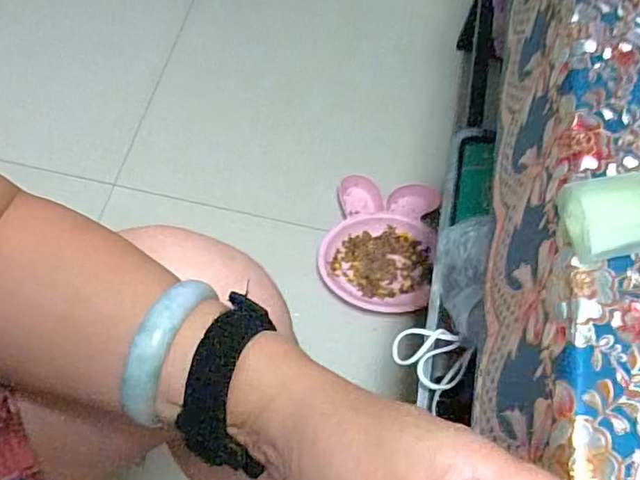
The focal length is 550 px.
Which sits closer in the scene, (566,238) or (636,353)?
(636,353)

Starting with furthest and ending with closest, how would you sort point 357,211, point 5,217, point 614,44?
point 357,211 → point 614,44 → point 5,217

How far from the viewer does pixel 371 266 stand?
94.4cm

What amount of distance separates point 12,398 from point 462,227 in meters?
0.486

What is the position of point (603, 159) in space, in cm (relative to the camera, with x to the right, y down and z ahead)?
(19.8, -5.6, 38.5)

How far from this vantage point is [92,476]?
0.352 metres

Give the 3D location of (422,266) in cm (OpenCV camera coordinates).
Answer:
(17.6, 4.6, 94.7)

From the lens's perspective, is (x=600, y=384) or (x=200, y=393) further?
(x=600, y=384)

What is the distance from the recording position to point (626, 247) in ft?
1.128

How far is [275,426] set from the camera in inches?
8.36

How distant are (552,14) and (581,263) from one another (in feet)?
0.848

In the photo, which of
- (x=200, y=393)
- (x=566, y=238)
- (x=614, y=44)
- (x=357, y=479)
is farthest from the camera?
(x=614, y=44)

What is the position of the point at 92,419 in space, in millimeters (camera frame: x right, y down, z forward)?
(-134, 106, 326)

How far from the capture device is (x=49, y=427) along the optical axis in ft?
1.047

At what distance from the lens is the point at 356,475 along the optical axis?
19.0 cm

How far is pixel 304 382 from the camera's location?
21.9 cm

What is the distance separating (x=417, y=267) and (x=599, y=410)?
2.088 ft

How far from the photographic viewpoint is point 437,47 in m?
1.477

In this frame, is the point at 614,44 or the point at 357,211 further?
the point at 357,211

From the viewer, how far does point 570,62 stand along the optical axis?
1.396 ft

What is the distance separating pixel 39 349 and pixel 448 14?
139.5 cm

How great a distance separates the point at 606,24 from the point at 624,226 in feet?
0.639

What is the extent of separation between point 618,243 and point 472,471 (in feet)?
0.689
